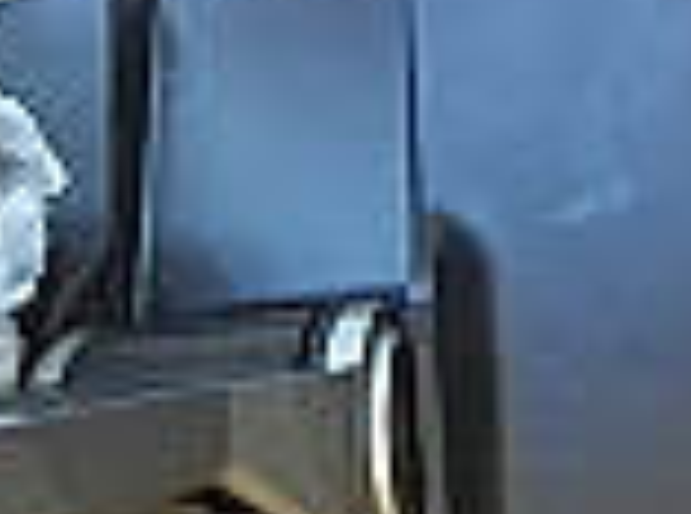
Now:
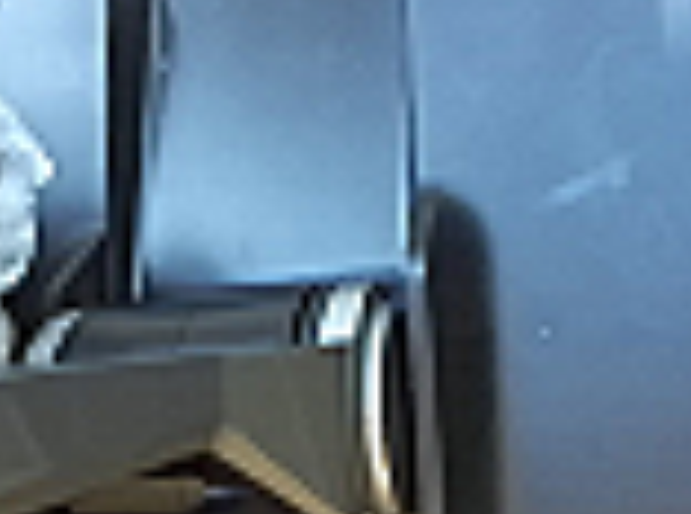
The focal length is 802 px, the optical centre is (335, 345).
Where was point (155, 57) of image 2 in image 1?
[156, 71]
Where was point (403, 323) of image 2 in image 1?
[410, 347]
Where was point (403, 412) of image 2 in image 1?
[409, 437]
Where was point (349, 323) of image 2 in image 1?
[357, 348]
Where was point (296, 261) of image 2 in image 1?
[303, 277]
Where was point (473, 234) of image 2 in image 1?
[475, 253]
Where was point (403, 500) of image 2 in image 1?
out of view
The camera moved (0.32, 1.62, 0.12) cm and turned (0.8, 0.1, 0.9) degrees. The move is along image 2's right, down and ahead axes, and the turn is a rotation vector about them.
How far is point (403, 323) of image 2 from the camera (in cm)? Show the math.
Same point in image 1: (410, 347)
Lens distortion: small
Without the rotation = (410, 347) rotated by (-0.8, -0.1, -0.9) degrees = (409, 357)
Disparity in y = 357 - 323 = 34 px
Pixels from centre = 357 - 345 = 12 px
Depth = (focal length * move down - pixels from centre * move ahead) / disparity = (802 * 1.62 - 12 * 0.12) / 34 = (1299.24 - 1.44) / 34 = 1297.8 / 34 = 38.2 cm
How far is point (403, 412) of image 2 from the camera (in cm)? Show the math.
Same point in image 1: (409, 437)
Lens distortion: small
Without the rotation = (409, 437) rotated by (-0.8, -0.1, -0.9) degrees = (409, 447)
Disparity in y = 447 - 412 = 35 px
Pixels from centre = 447 - 345 = 102 px
Depth = (focal length * move down - pixels from centre * move ahead) / disparity = (802 * 1.62 - 102 * 0.12) / 35 = (1299.24 - 12.24) / 35 = 1287 / 35 = 36.8 cm
